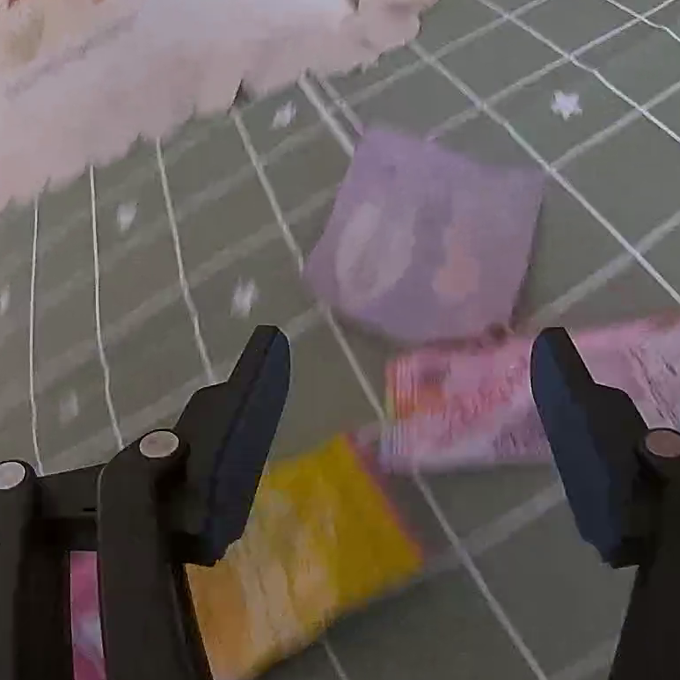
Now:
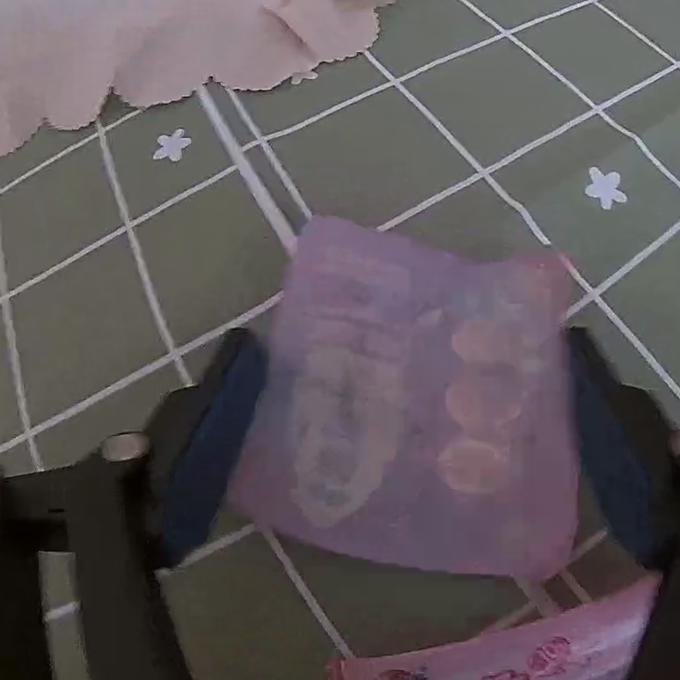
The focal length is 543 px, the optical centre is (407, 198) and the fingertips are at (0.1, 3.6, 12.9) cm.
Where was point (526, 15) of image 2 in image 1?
[525, 1]
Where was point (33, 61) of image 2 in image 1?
[183, 72]
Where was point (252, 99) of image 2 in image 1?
[335, 81]
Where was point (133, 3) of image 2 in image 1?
[249, 26]
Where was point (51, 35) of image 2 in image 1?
[193, 52]
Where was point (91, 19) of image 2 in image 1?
[221, 39]
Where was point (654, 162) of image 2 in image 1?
[607, 85]
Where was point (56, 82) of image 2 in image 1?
[201, 84]
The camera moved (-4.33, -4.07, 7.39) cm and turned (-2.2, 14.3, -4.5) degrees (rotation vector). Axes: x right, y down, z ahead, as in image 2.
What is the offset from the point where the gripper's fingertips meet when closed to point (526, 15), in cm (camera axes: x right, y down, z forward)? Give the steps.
Same point in image 1: (525, 1)
Lens distortion: large, but it mostly cancels out here
With the camera's turn undone = (525, 1) rotated by (2.2, -14.3, 4.5) degrees = (404, -13)
Shift in x = 404 - 526 = -122 px
Pixels from centre = 404 - 407 = -3 px
Depth = (focal length * move right - pixels from centre * move ahead) / shift = (543 * (-4.33) - (-3) * 7.39) / (-122) = (-2351.19 - (-22.17)) / (-122) = -2329.02 / (-122) = 19.1 cm
Right of the camera ≈ 4.4 cm
Down from the camera ≈ -6.8 cm
Offset = (right, down, depth) - fingertips = (4.4, -6.8, 19.1) - (0.1, 3.6, 12.9) = (4.3, -10.4, 6.2) cm
Between the fingers? no
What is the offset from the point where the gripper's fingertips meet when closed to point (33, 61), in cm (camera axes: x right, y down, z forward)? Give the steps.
Same point in image 1: (183, 72)
Lens distortion: too large to triangulate
Depth ≈ 17.1 cm
Right of the camera ≈ -14.7 cm
Down from the camera ≈ -5.4 cm
Offset = (right, down, depth) - fingertips = (-14.7, -5.4, 17.1) - (0.1, 3.6, 12.9) = (-14.8, -9.0, 4.2) cm
Between the fingers? no
